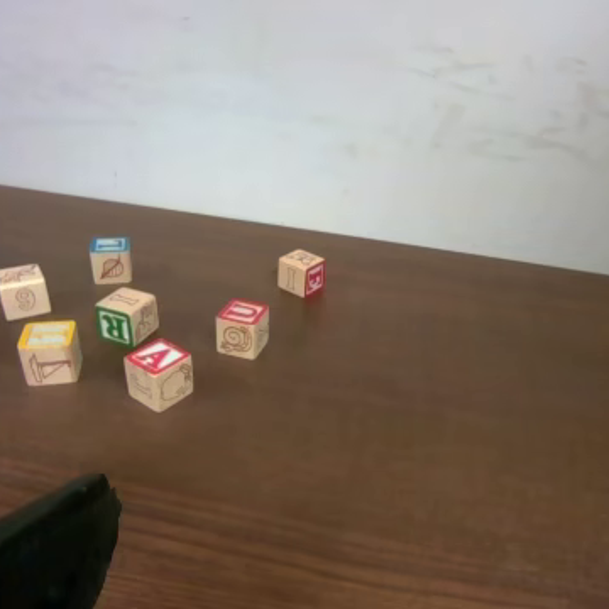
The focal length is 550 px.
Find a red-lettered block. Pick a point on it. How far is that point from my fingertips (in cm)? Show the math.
Where the fingertips would meet: pixel (374, 504), depth ≈ 9.5 cm
Red-lettered block: pixel (161, 362), depth ≈ 34.3 cm
Forward = object depth - fingertip depth = 34.3 - 9.5 = 24.8 cm
Right of the fingertips ≈ -13.4 cm
Down from the fingertips ≈ 0.3 cm
Straight-line distance = sqrt(forward^2 + right^2 + down^2) = sqrt(24.8^2 + (-13.4)^2 + 0.3^2) = 28.2 cm
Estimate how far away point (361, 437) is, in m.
0.35
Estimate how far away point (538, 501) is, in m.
0.32
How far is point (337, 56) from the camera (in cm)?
54.4
